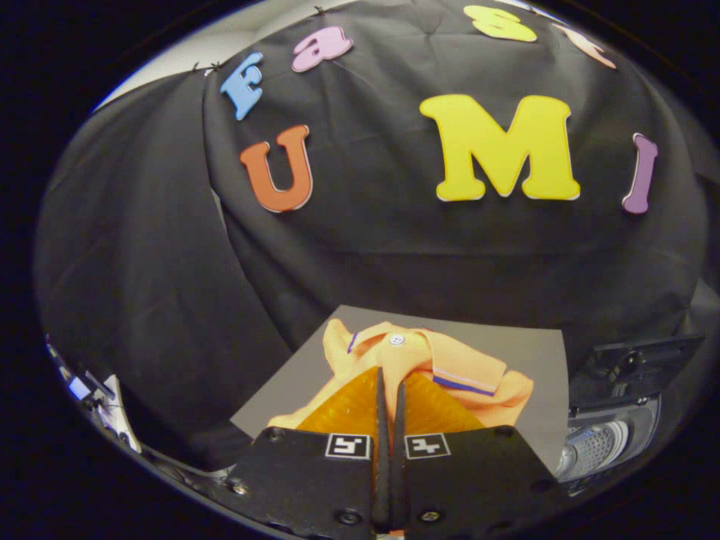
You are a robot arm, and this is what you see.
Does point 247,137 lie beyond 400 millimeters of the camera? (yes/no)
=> yes
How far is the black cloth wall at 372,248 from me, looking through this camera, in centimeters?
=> Close to 64.6 centimeters.
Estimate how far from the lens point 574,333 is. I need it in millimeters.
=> 553 millimeters.
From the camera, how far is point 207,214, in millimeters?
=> Point 207,214 sits about 689 millimeters away.
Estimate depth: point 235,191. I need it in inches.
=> It's about 27.1 inches away.
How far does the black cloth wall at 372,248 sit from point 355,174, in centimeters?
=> Approximately 22.9 centimeters.
